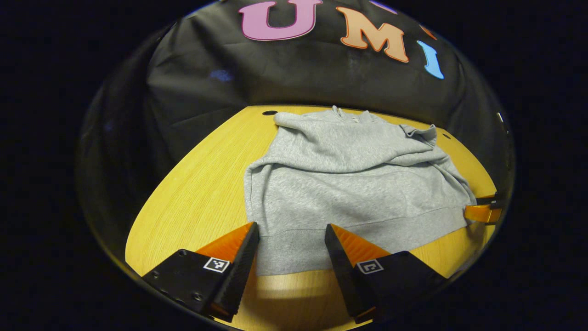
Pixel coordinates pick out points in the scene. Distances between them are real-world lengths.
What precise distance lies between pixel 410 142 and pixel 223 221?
14.26 inches

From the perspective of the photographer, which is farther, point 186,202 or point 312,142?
point 312,142

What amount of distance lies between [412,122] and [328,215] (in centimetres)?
68.0

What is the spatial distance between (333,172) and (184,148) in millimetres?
669

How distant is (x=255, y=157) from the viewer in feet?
0.843

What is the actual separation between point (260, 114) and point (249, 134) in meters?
0.164

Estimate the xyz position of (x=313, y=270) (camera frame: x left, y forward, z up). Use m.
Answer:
(-0.018, 0.105, -0.109)

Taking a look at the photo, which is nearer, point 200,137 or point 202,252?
point 202,252

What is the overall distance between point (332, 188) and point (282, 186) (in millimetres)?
63

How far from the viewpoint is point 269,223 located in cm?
14.7

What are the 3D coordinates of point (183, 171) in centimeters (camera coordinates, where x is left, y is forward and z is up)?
(21.5, 22.7, -0.8)

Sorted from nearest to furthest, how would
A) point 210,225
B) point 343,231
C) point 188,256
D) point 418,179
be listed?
point 188,256, point 343,231, point 210,225, point 418,179

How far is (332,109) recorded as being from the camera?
425 millimetres

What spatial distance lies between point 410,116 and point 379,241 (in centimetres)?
70.9

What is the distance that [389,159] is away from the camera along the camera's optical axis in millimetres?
210

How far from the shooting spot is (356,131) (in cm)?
26.3

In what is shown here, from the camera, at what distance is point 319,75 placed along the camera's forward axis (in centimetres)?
44.3

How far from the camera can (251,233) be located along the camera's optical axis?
0.116 metres

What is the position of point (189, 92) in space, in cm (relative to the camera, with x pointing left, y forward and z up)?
(41.8, 40.4, 34.6)

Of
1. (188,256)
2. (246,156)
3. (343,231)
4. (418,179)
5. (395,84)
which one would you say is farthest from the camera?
(395,84)

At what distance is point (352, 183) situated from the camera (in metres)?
0.183

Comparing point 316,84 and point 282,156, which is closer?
point 282,156

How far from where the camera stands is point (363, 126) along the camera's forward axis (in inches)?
10.86
